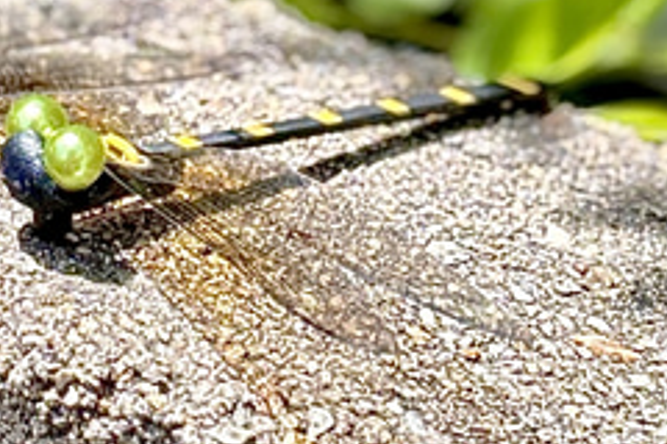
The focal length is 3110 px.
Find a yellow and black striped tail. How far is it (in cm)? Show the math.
Position in the image: (359, 117)
Opposite edges: (145, 151), (543, 90)
Apparent span = sqrt((543 - 145)^2 + (151 - 90)^2) = 403 px
Actual span: about 5.2 cm
Distance from the camera = focal length * actual span / apparent span = 3110 * 5.2 / 403 = 40.1 cm
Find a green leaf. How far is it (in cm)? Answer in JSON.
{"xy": [579, 15], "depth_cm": 42.9}
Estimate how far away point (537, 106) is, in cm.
41.6
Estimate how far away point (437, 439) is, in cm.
34.5
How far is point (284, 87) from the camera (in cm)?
40.4
